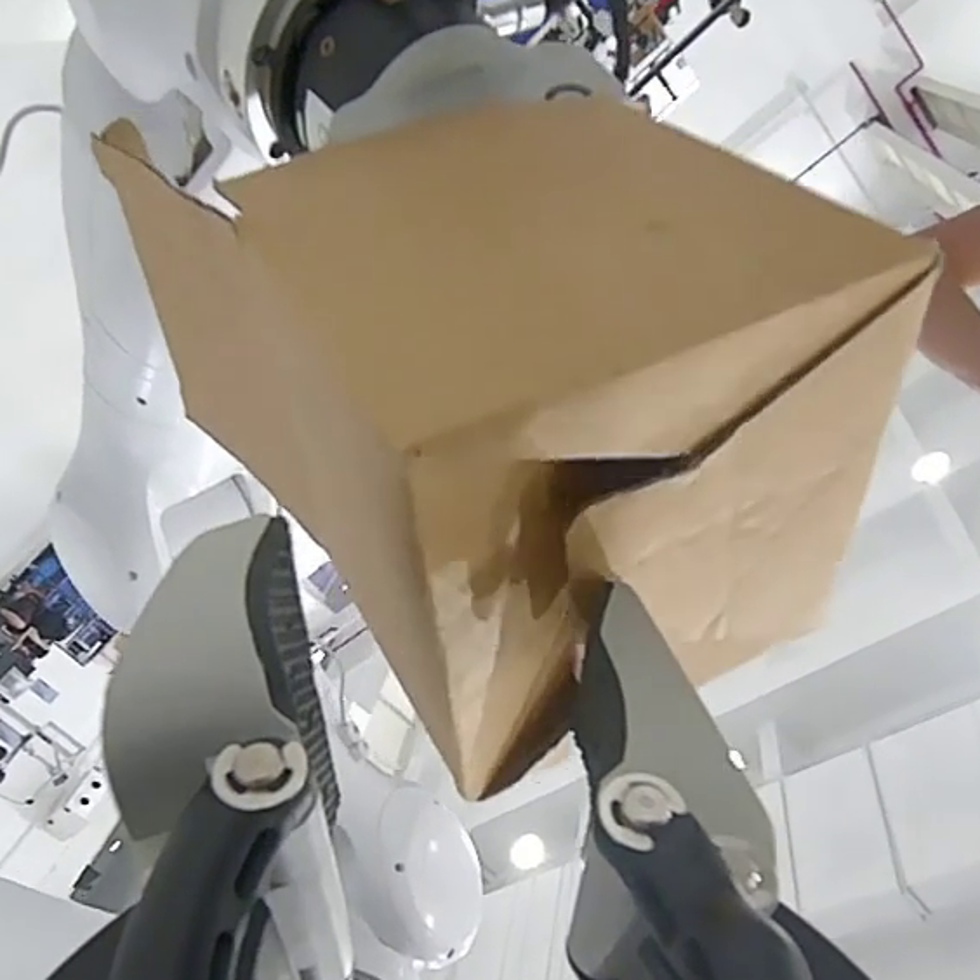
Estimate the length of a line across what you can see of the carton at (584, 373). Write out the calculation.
Actual size: about 12.3 cm
Edges: (452, 115), (734, 665)
Size in the image = sqrt((734 - 452)^2 + (665 - 115)^2) = 618 px
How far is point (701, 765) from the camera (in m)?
0.10
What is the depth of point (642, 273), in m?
0.12
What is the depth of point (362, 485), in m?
0.12
